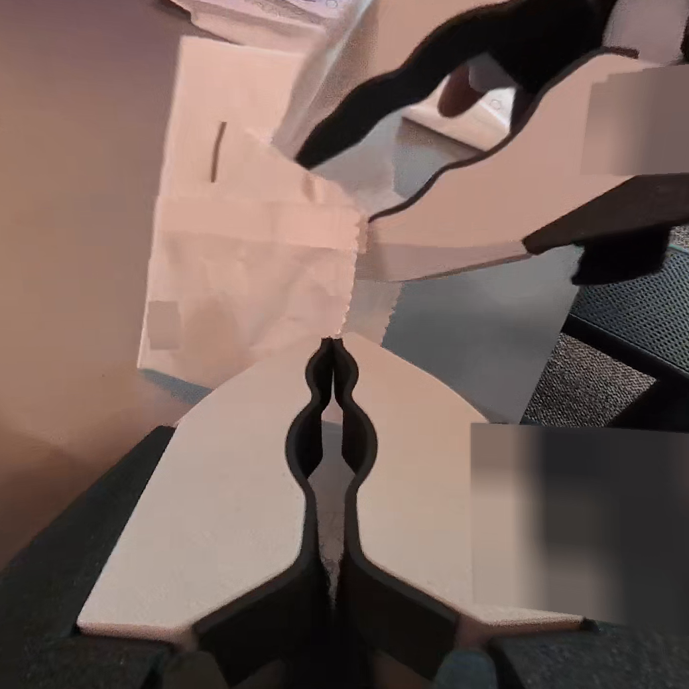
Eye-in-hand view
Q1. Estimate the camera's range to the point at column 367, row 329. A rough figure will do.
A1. That's 17 centimeters.

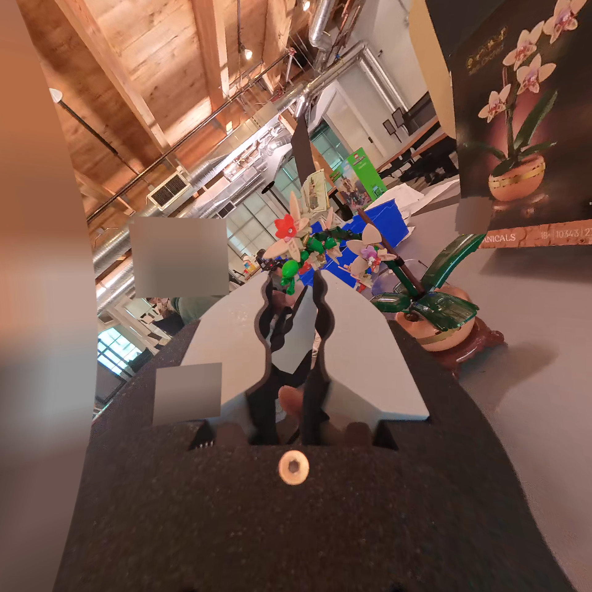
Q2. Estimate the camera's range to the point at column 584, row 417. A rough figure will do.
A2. That's 18 centimeters.

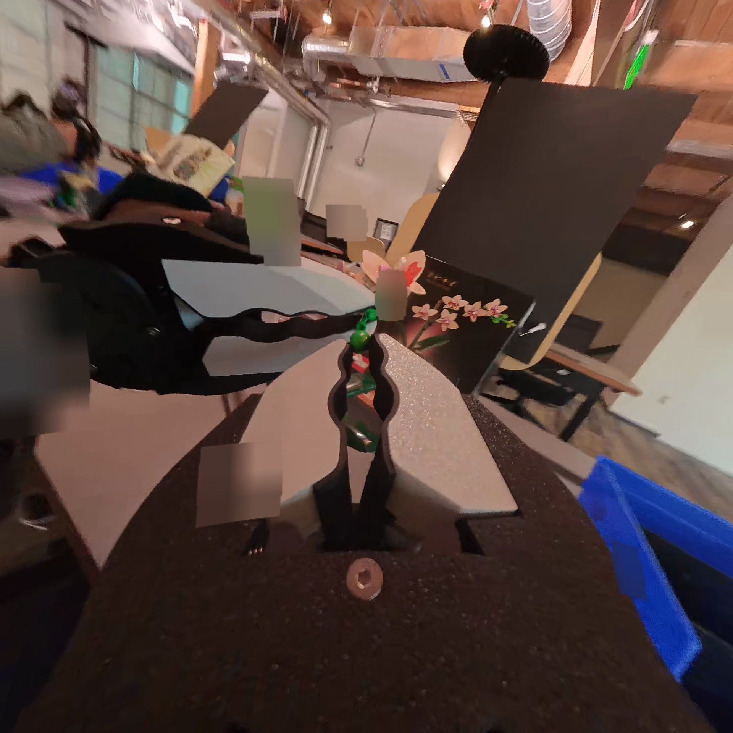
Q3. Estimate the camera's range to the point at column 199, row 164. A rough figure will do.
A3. That's 101 centimeters.

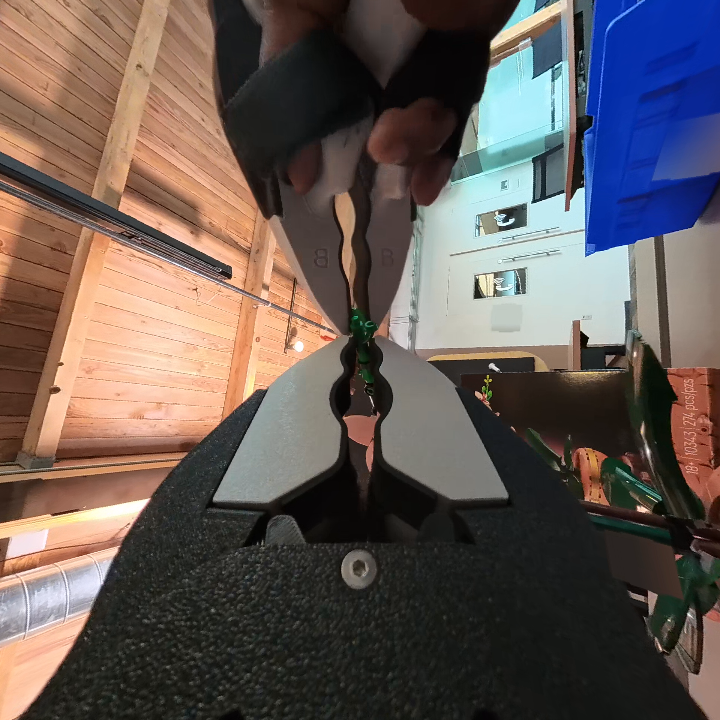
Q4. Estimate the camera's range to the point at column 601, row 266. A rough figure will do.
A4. That's 408 centimeters.

